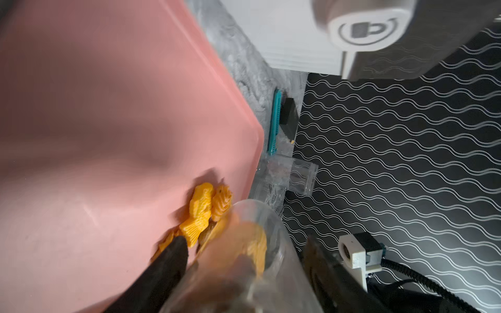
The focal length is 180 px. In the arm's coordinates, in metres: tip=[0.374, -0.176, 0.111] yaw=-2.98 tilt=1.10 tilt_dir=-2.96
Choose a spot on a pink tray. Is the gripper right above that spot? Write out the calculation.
Pink tray: at (127, 119)
Where the gripper would land: (137, 194)
Offset right in the picture ~ 0.008 m (measured parallel to the ground, though from here the point appears left of the landing spot)
Offset up in the picture ~ 0.052 m
Picture right, in the arm's axes = (cos(yaw), sin(yaw)) = (cos(-2.98), sin(-2.98)) = (-0.987, -0.161)
Picture up, in the arm's axes = (-sin(yaw), cos(yaw)) = (0.161, -0.987)
Move = offset right * picture right + offset up * picture up = 0.008 * (-0.987, -0.161) + 0.052 * (0.161, -0.987) = (0.000, -0.053) m
Target = tip + move = (0.374, -0.176) + (0.000, -0.053) = (0.374, -0.229) m
Length of the move = sqrt(0.000**2 + (-0.053)**2) = 0.053 m
Lined up (within 0.02 m)? 0.053 >= 0.02, so no
